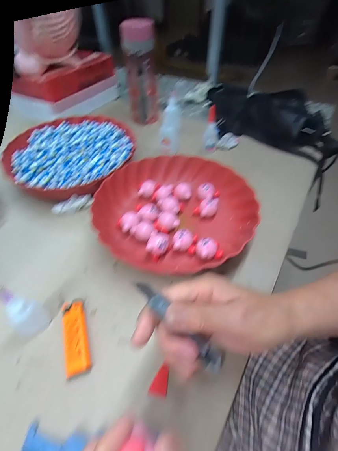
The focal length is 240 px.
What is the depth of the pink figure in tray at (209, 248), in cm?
33.8
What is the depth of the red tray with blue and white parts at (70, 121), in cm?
47.1
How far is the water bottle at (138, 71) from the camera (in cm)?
56.6
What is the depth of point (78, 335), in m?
0.271
